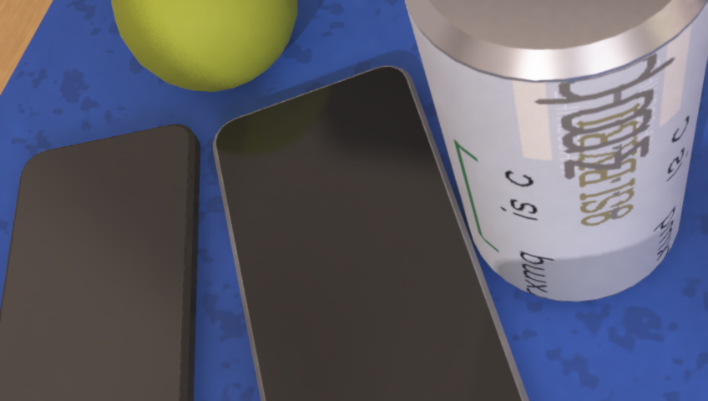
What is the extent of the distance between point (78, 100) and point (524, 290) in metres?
0.203

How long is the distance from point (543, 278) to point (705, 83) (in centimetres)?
9.7

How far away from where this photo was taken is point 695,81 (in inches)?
7.46

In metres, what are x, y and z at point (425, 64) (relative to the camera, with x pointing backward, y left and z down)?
(-0.197, -0.016, -0.031)

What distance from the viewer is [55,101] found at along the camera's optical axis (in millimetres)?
363

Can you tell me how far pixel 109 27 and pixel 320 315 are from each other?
6.97 inches

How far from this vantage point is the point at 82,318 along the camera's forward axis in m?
0.299

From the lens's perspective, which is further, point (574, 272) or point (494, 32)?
point (574, 272)

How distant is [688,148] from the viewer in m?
0.217

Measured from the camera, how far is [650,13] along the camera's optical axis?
0.539 ft

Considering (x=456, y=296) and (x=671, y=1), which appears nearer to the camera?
(x=671, y=1)

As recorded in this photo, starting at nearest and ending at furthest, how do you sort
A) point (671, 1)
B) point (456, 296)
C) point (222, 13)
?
1. point (671, 1)
2. point (456, 296)
3. point (222, 13)

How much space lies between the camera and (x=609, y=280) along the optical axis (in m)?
0.251

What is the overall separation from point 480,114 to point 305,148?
0.426 feet

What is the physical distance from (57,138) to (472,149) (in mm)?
209

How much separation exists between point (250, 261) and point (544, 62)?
0.153 m

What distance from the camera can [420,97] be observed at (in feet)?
1.046

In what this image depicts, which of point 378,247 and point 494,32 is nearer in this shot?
point 494,32

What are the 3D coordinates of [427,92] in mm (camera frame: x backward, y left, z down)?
(-319, -27, -40)

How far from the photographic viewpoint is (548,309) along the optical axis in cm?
26.9

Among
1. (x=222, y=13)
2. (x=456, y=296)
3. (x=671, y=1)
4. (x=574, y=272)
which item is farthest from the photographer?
(x=222, y=13)

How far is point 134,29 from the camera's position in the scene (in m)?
0.304

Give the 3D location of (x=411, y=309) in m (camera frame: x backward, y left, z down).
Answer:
(-0.271, -0.018, 0.034)
